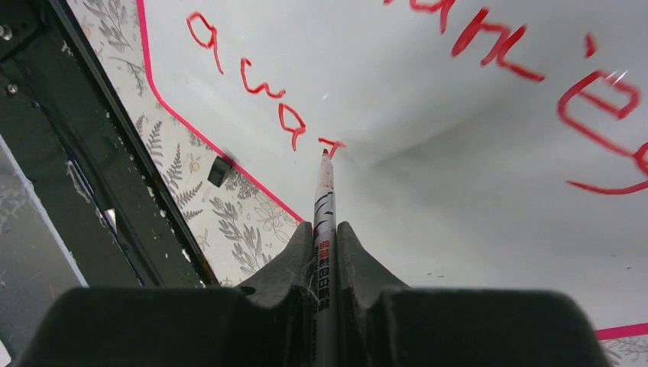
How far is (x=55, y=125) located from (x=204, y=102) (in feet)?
0.671

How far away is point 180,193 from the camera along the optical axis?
1.071 feet

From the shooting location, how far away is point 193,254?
33.1cm

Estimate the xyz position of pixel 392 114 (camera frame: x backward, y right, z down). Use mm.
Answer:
(-173, 34, -38)

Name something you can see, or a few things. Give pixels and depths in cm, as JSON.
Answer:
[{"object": "white marker", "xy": [322, 222], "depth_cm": 13.8}]

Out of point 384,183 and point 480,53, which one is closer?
point 480,53

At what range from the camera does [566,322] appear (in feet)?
0.101

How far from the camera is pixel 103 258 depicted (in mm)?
345

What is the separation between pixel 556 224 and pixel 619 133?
0.052m

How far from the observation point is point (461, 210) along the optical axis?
7.28 inches

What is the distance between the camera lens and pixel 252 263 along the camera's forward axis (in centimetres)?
32.2

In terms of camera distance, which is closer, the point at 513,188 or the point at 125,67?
the point at 513,188

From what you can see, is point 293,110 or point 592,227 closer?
point 592,227

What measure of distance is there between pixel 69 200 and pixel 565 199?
0.426 meters

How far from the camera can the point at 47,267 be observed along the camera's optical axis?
0.357 metres

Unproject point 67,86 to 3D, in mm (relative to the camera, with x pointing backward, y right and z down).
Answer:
(-332, -264, -103)

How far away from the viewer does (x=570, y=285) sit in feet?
0.577

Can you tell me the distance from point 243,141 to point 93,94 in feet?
0.632
